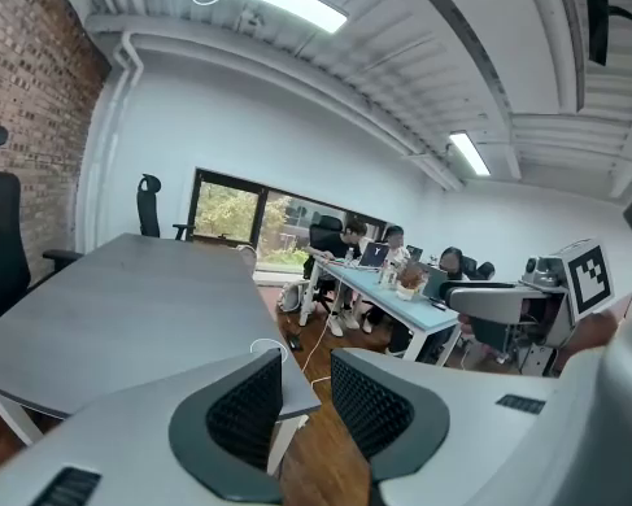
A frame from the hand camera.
The additional distance from the camera to the point at 356,315, beyond the point at 405,278, is 95 centimeters.
Looking at the point at 475,234 and the point at 227,257, the one further back is the point at 475,234.
Measured from the camera, the point at 365,84 is 205 centimeters away.
Out of the point at 317,180 and the point at 162,147, closest to the camera is the point at 162,147.
From the point at 227,257 to the point at 162,147 it is 169 centimeters.
Going straight from the point at 317,180 to the point at 405,278 covers 205 centimeters.
